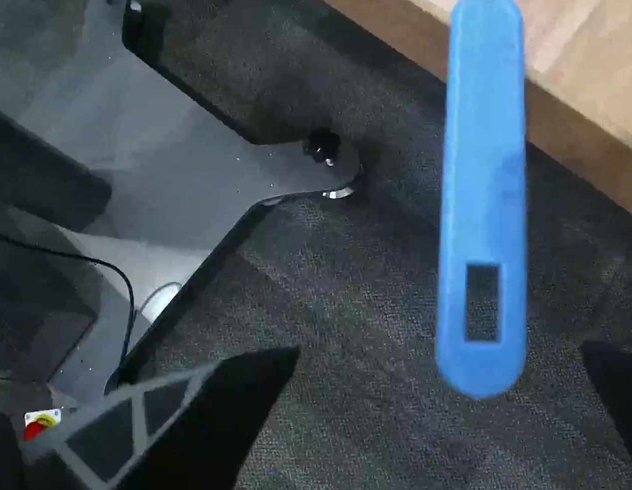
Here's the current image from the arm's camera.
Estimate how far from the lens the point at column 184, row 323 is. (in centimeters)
I'd estimate 96.0 cm.

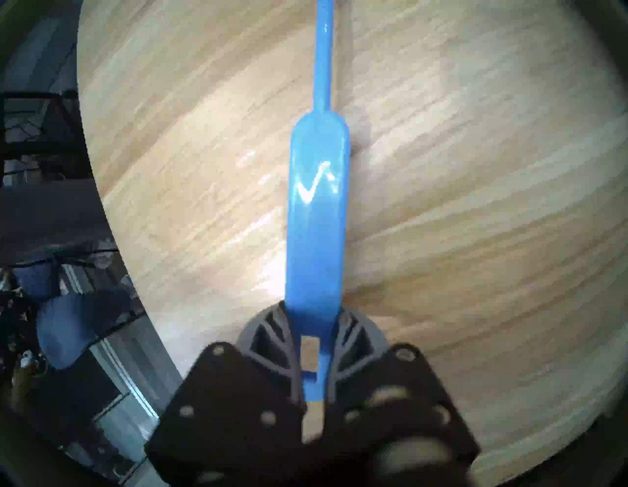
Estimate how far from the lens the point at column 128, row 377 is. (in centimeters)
I'd estimate 147.3 cm.

